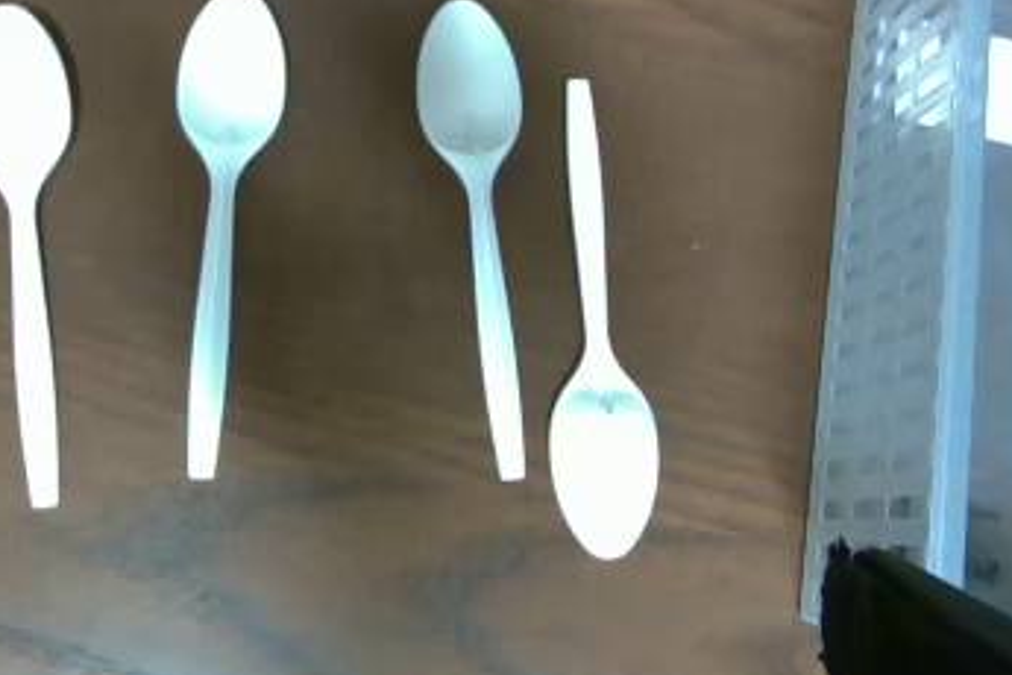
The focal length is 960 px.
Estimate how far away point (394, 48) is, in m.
0.350
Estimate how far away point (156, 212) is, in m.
0.327
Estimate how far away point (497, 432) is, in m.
0.319
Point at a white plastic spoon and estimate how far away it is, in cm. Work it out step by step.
Location: (13, 74)
Edge pixels: (3, 6), (53, 505)
Size in the image = sqrt((53 - 3)**2 + (505 - 6)**2) = 501 px
True size ~ 17.1 cm
Depth = focal length * true size / size in the image = 960 * 17.1 / 501 = 32.8 cm
